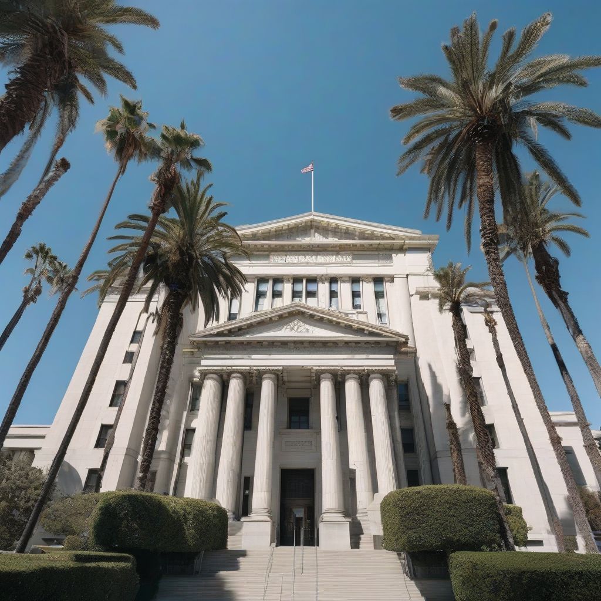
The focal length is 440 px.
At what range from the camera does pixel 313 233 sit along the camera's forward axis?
4378cm

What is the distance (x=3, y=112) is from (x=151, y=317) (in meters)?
26.8

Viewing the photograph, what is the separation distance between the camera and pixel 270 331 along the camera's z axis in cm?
3238

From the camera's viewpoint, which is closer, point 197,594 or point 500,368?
point 197,594

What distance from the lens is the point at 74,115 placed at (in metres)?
18.9

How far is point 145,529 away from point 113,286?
2701cm

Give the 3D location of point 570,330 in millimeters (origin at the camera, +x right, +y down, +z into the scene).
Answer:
(14069, 1546, 23094)

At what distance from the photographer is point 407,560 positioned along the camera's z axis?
19.1 meters

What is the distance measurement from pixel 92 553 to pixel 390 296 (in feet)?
104

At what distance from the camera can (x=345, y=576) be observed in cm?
1905

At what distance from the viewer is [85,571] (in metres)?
11.0

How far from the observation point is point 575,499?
18500mm

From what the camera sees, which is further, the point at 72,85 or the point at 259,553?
the point at 259,553

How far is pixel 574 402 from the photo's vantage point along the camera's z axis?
2339 cm

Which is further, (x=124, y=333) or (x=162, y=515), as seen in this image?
(x=124, y=333)

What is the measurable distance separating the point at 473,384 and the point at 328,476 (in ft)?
34.5

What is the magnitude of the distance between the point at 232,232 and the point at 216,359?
9198 millimetres

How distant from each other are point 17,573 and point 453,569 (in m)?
12.9

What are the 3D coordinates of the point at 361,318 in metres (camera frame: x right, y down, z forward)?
(4.86, 1.47, 35.09)

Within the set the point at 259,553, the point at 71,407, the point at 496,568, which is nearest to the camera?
the point at 496,568

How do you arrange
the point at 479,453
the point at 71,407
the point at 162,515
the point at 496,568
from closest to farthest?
the point at 496,568
the point at 162,515
the point at 479,453
the point at 71,407

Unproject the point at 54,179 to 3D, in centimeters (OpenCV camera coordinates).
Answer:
(-1227, -605, 2211)

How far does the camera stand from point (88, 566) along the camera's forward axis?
11.3m
